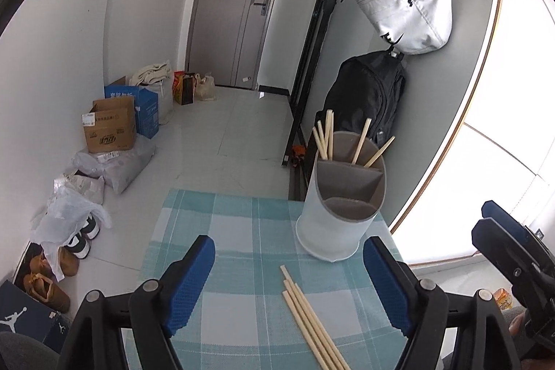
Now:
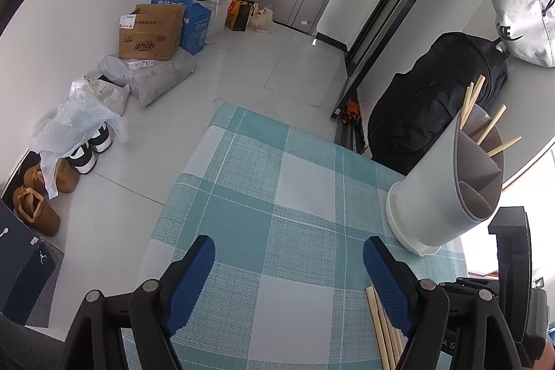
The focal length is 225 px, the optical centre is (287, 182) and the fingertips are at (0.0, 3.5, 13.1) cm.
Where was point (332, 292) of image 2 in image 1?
[254, 298]
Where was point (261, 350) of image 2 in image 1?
[209, 338]
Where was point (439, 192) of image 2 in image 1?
[315, 212]
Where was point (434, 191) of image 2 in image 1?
[313, 212]
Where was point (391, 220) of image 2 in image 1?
[300, 241]
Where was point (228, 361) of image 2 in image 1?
[188, 345]
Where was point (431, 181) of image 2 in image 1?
[310, 206]
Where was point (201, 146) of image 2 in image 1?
[158, 222]
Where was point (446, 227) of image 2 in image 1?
[335, 235]
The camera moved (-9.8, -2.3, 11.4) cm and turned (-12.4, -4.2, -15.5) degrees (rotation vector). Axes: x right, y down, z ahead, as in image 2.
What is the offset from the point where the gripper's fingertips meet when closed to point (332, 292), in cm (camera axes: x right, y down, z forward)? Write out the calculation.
In image 1: (254, 298)
Lens distortion: too large to triangulate
Estimated depth: about 18.9 cm
Right of the camera: about 4.2 cm
Down from the camera: about 10.3 cm
From the fingertips = (right, down, depth) - fingertips = (4.2, 10.3, 18.9) - (0.0, 3.5, 13.1) = (4.2, 6.8, 5.8) cm
Would closing now pinch that exact spot? no
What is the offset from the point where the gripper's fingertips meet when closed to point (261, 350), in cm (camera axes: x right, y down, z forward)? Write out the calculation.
In image 1: (209, 338)
Lens distortion: large, but it mostly cancels out here
With the camera's turn undone = (209, 338) rotated by (12.4, 4.2, 15.5) degrees = (206, 252)
Parallax in y = 252 - 350 = -98 px
Pixels from centre = 252 - 182 = 70 px
Depth = (focal length * move down - pixels from centre * move ahead) / parallax = (225 * (-2.3) - 70 * 11.4) / (-98) = (-517.5 - 798) / (-98) = -1315.5 / (-98) = 13.4 cm
Right of the camera: about -2.0 cm
Down from the camera: about 12.8 cm
From the fingertips = (right, down, depth) - fingertips = (-2.0, 12.8, 13.4) - (0.0, 3.5, 13.1) = (-2.0, 9.3, 0.3) cm
Would closing now pinch that exact spot? no
